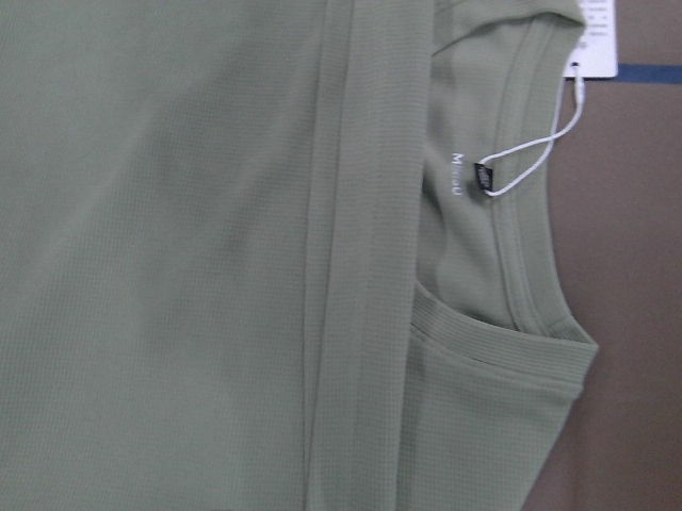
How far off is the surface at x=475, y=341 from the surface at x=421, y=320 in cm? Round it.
Roughly 3 cm in a straight line.
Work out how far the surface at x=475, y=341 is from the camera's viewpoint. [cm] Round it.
I'd say 23 cm.
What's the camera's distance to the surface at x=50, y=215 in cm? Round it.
Somewhere near 27 cm.
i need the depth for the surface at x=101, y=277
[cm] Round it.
I'd estimate 26 cm.
